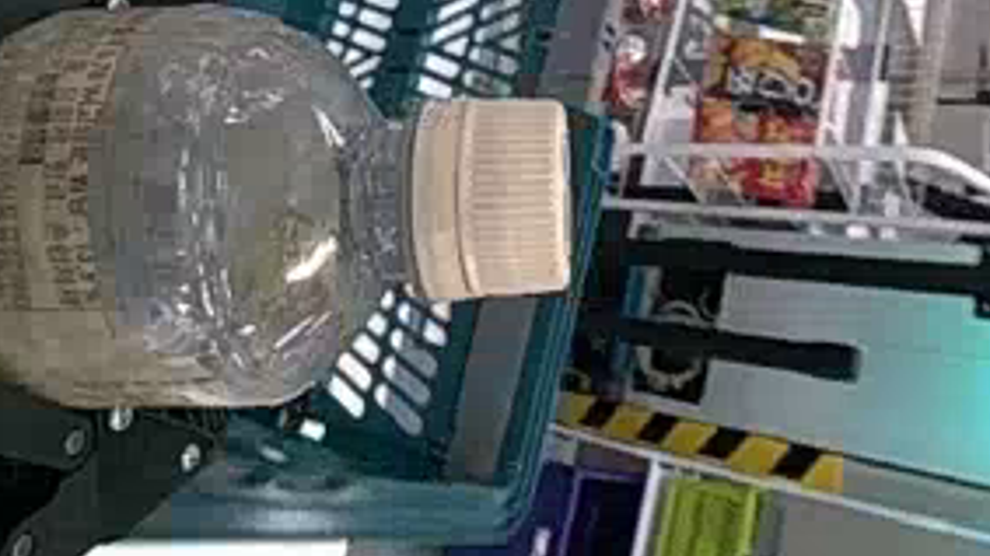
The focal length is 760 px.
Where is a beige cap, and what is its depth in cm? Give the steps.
Position in the image: (491, 194)
Endpoints: (491, 103), (491, 295)
Size in the image = 295 - 103 = 192 px
True size ≈ 3.3 cm
Depth = focal length · true size / size in the image = 760 · 3.3 / 192 = 13.1 cm
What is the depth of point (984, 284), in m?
1.078
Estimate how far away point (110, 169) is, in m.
0.116
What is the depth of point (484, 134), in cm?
12.7
